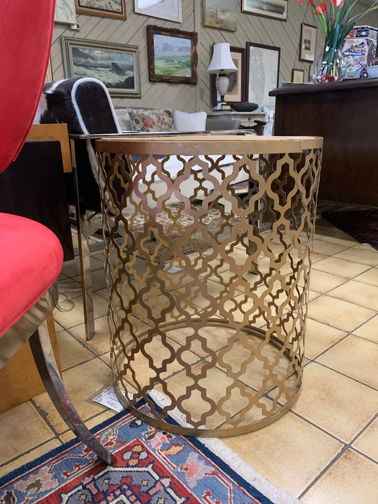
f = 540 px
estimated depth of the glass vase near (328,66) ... 3.82m
